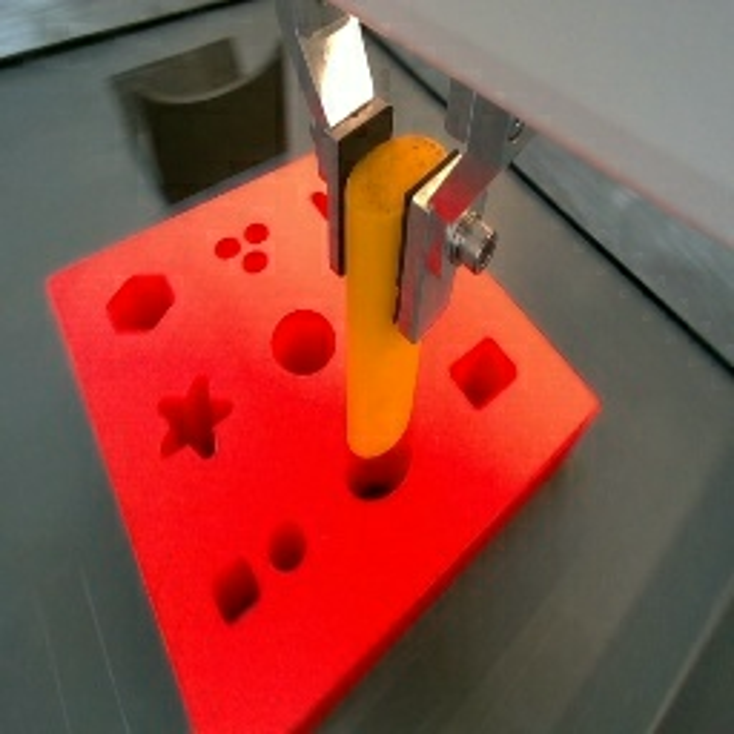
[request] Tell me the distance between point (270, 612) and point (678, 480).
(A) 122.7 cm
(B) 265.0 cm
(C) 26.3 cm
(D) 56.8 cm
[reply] C
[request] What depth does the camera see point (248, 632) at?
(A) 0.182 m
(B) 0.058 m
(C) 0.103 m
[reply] A
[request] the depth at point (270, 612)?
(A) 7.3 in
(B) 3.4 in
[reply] A
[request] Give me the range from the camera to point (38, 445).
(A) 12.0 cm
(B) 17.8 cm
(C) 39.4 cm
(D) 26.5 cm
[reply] D
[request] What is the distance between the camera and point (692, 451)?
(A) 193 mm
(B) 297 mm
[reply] B
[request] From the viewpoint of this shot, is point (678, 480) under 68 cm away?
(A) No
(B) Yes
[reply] B
